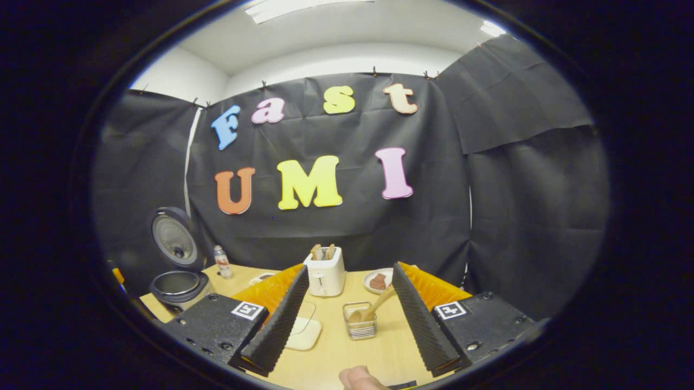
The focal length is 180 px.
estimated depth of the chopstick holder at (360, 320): 34 centimeters
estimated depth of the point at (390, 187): 91 centimeters
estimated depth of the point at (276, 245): 91 centimeters
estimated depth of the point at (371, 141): 95 centimeters
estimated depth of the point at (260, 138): 95 centimeters
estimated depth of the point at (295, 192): 94 centimeters
